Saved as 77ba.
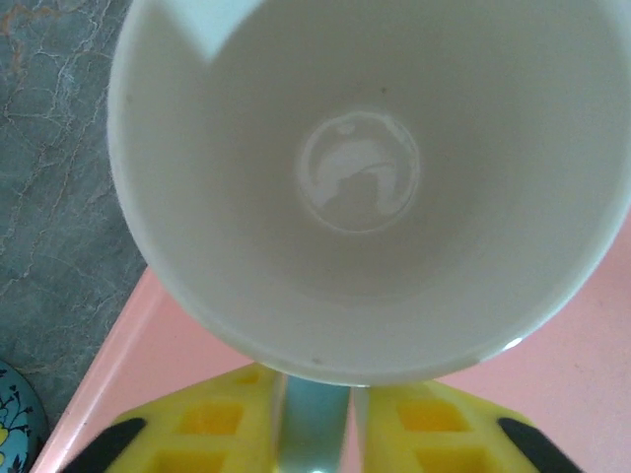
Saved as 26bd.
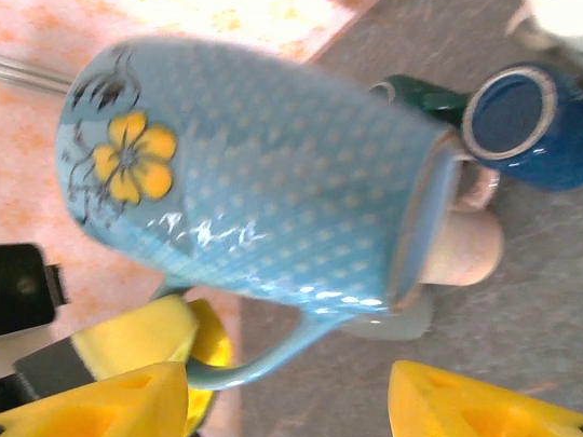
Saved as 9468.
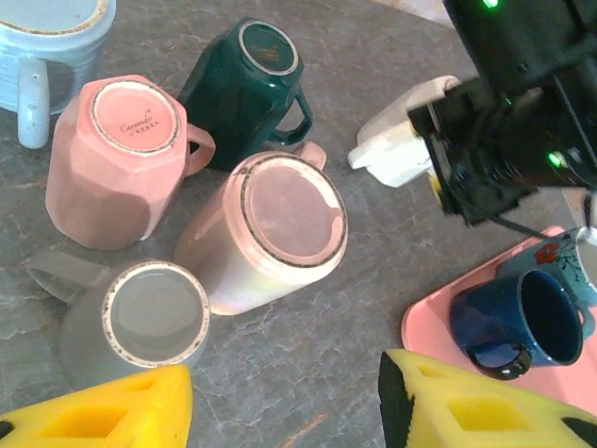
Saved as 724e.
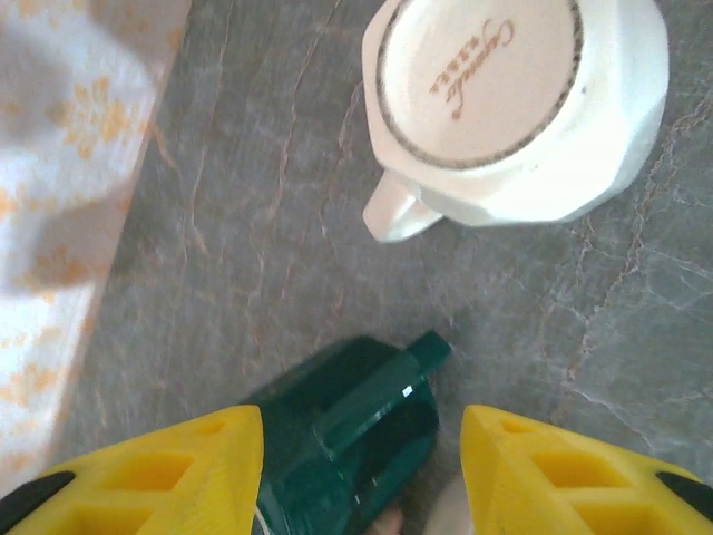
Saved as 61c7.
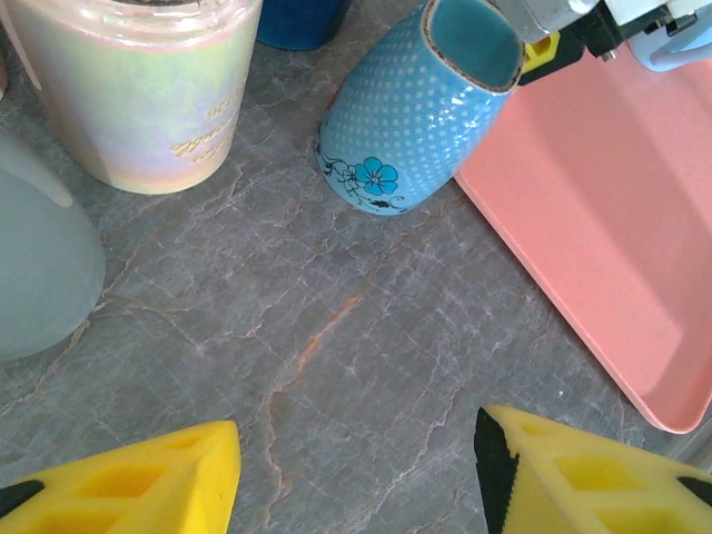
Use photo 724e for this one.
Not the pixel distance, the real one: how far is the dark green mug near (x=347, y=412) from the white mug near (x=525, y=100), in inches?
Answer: The dark green mug near (x=347, y=412) and the white mug near (x=525, y=100) sit about 5.1 in from each other.
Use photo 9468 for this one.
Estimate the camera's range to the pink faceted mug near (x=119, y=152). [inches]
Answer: Relative to the camera, the pink faceted mug near (x=119, y=152) sits at a depth of 8.3 in.
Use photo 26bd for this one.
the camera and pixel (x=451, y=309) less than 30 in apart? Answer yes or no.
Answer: yes
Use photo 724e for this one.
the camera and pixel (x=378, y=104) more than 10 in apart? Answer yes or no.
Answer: no
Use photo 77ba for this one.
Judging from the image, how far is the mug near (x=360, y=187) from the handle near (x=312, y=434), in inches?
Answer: Straight-line distance, the mug near (x=360, y=187) to the handle near (x=312, y=434): 3.2 in.
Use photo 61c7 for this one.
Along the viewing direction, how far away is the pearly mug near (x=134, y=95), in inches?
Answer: The range from the camera to the pearly mug near (x=134, y=95) is 5.5 in.
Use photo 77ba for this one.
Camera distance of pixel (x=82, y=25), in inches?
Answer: Pixel (x=82, y=25) has a depth from the camera of 6.7 in.
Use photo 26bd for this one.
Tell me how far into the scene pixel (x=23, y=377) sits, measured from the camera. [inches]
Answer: Pixel (x=23, y=377) is at a depth of 5.9 in.
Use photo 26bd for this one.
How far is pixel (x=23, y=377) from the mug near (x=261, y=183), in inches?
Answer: The vector from pixel (x=23, y=377) to the mug near (x=261, y=183) has a length of 4.8 in.
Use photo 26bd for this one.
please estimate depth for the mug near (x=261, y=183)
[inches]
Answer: Relative to the camera, the mug near (x=261, y=183) sits at a depth of 3.9 in.
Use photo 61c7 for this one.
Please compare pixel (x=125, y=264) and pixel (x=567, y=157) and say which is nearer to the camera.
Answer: The nearer to the camera, of pixel (x=125, y=264) and pixel (x=567, y=157), is pixel (x=125, y=264).
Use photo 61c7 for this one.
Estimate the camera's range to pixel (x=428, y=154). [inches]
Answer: Relative to the camera, pixel (x=428, y=154) sits at a depth of 8.2 in.
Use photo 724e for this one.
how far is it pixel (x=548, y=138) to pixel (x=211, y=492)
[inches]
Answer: As the crow flies, pixel (x=548, y=138) to pixel (x=211, y=492) is 3.5 in.
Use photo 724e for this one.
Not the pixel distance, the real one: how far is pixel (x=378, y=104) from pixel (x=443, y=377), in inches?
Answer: Pixel (x=378, y=104) and pixel (x=443, y=377) are 6.4 in apart.
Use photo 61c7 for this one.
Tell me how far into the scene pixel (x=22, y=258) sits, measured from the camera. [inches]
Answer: Relative to the camera, pixel (x=22, y=258) sits at a depth of 5.1 in.
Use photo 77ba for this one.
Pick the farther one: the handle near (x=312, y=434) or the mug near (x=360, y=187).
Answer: Comparing how far the handle near (x=312, y=434) and the mug near (x=360, y=187) are from the camera, the farther is the mug.
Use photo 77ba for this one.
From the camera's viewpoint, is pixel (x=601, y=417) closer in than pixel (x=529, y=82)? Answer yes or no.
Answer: no
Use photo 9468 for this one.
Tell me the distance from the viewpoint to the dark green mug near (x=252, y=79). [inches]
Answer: The camera is separated from the dark green mug near (x=252, y=79) by 11.1 in.
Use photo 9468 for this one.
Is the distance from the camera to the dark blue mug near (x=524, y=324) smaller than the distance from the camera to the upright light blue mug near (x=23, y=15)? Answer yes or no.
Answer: no
